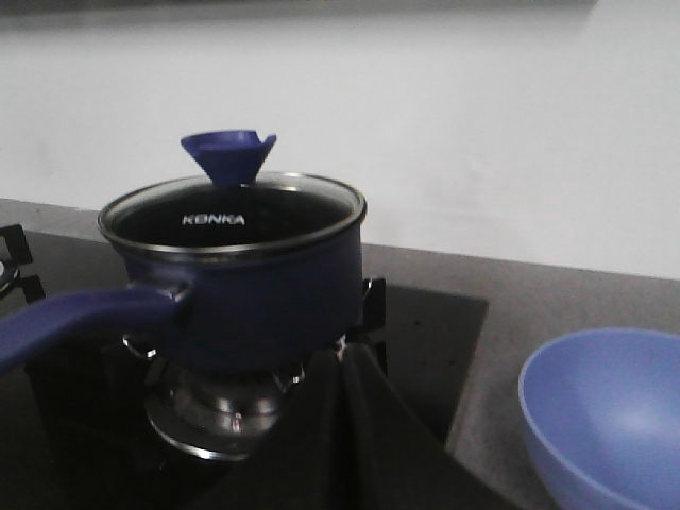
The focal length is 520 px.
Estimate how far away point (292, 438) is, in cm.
7.8
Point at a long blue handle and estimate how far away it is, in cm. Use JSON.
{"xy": [133, 308], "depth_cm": 26.0}
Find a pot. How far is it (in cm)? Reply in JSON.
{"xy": [244, 262], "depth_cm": 28.4}
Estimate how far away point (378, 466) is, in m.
0.069
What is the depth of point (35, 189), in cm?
81.2
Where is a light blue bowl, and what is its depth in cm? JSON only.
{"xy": [598, 388], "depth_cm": 34.0}
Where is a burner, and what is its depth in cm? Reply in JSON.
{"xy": [214, 417], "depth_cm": 36.6}
